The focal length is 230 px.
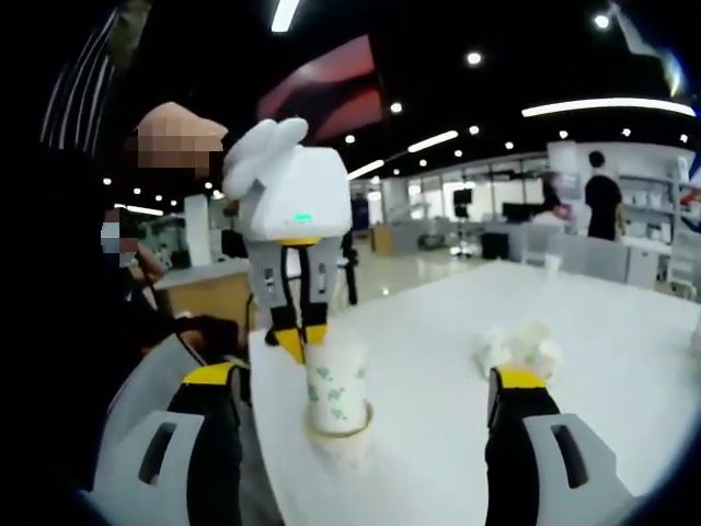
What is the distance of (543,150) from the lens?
3503 mm

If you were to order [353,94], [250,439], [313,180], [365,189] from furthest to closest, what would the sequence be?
[365,189]
[353,94]
[250,439]
[313,180]

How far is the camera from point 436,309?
0.640 m

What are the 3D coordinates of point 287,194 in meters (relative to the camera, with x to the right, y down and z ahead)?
(-0.040, -0.039, 0.115)

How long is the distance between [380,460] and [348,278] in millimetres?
698

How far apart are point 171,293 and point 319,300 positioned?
2.098 meters

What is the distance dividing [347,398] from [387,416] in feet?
0.523

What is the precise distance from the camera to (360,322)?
0.617 m

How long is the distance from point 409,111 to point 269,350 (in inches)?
160.82

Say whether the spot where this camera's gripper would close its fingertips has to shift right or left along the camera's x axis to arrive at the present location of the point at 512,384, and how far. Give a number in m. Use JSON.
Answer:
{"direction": "right", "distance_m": 0.053}

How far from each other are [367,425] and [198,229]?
19.887 feet

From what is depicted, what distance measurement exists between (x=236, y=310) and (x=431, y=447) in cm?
199.9

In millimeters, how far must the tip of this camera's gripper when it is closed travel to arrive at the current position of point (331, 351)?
72

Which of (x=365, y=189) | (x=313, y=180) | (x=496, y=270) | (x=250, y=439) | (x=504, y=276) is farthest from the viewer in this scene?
(x=365, y=189)

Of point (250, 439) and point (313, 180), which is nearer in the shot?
point (313, 180)

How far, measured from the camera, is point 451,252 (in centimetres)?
496.8

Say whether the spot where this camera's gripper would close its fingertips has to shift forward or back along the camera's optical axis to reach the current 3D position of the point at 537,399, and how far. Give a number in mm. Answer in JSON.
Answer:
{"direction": "back", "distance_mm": 69}

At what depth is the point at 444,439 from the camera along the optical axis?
8.87 inches

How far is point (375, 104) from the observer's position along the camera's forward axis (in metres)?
0.511

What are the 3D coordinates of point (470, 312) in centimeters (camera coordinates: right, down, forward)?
(29.5, 12.7, 58.3)

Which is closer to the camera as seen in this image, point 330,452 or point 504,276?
point 330,452

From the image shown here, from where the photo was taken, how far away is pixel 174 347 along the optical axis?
0.766 ft

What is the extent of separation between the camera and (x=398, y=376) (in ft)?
1.240

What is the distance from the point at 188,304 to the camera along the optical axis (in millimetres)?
1598

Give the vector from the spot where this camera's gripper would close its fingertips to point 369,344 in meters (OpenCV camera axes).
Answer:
(0.004, 0.119, 0.373)

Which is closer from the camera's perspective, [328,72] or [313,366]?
[313,366]

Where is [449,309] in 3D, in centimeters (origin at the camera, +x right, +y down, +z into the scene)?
(24.7, 12.3, 62.5)
